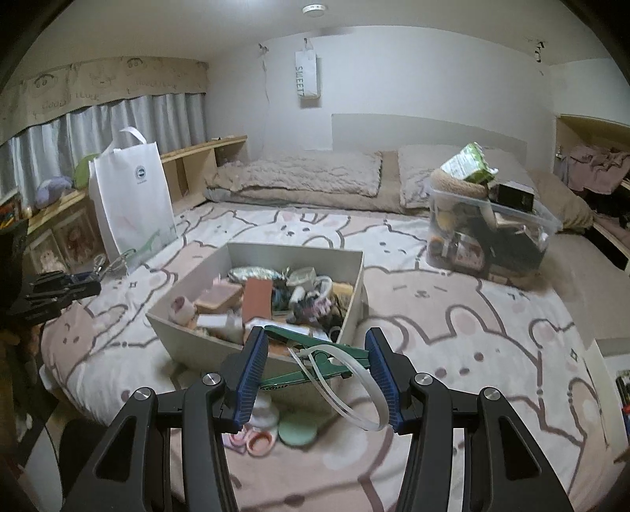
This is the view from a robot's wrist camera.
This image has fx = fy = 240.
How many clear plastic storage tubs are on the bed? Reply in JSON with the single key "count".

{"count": 1}

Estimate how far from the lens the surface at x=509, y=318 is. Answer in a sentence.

In camera coordinates, the surface at x=509, y=318 has a depth of 0.389m.

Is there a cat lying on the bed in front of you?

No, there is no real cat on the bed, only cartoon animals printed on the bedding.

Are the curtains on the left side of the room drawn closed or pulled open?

Drawn closed

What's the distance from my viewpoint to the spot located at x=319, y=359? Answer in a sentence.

The range from the camera to the spot located at x=319, y=359 is 0.112m.

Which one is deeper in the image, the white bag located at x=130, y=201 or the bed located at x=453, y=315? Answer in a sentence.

When the bed located at x=453, y=315 and the white bag located at x=130, y=201 are compared by camera distance, the farther is the white bag.

